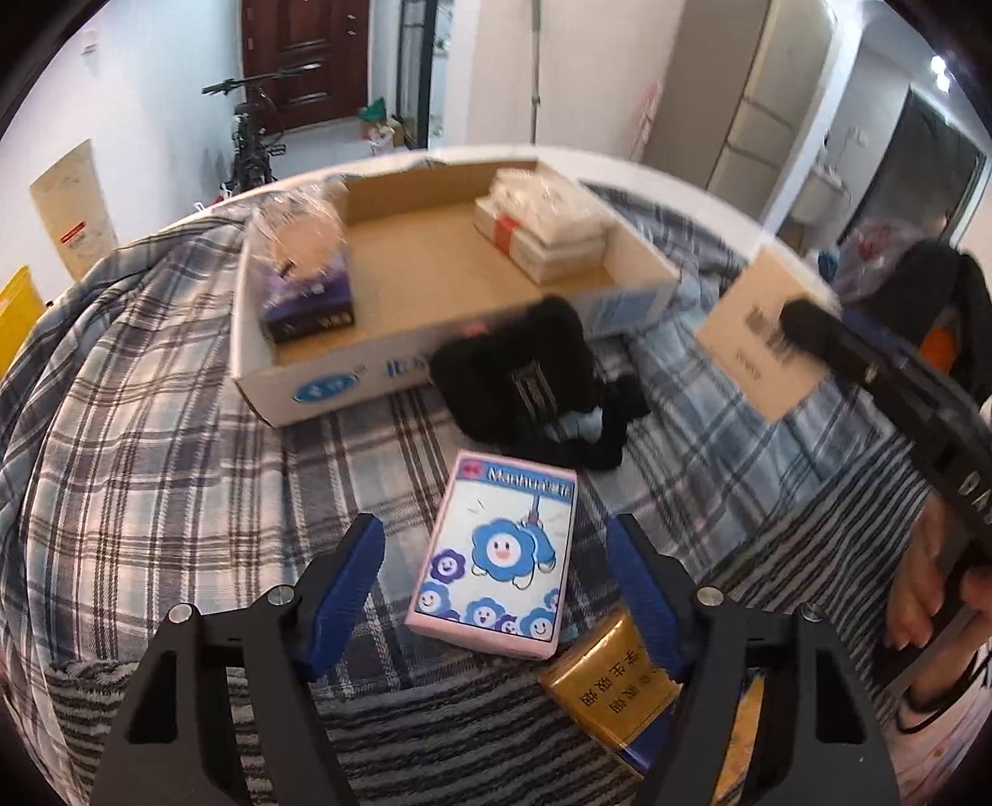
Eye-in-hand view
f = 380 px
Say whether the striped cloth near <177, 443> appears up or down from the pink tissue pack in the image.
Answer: up
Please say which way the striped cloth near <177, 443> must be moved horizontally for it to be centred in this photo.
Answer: right
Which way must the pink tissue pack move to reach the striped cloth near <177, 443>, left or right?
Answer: left
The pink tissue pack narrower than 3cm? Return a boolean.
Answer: False
